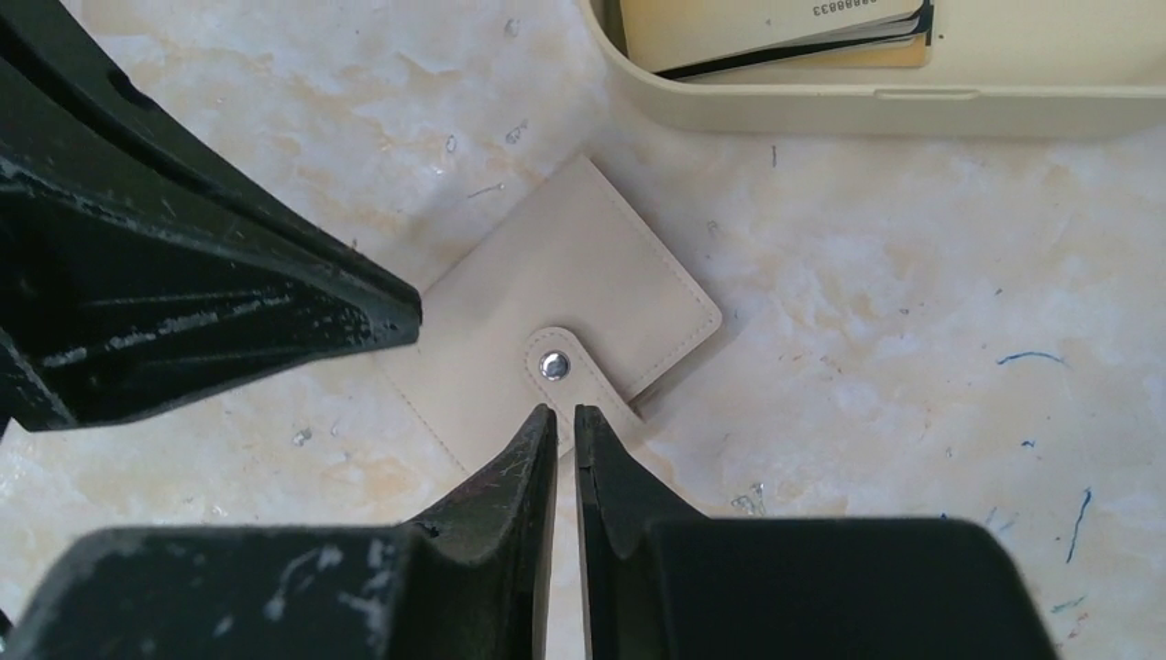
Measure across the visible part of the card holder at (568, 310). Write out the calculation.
Physical span ~ 8.9 cm
Opposite edges: (471, 253), (633, 436)
Span in pixels = sqrt((633 - 471)**2 + (436 - 253)**2) = 244 px
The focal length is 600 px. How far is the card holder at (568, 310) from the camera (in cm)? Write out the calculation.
Depth = focal length * physical span / span in pixels = 600 * 8.9 / 244 = 21.9 cm
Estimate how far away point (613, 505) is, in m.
0.085
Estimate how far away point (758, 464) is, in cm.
20.4
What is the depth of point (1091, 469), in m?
0.185
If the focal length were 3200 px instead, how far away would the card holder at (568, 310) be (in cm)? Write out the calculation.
Depth = focal length * physical span / span in pixels = 3200 * 8.9 / 244 = 116.7 cm
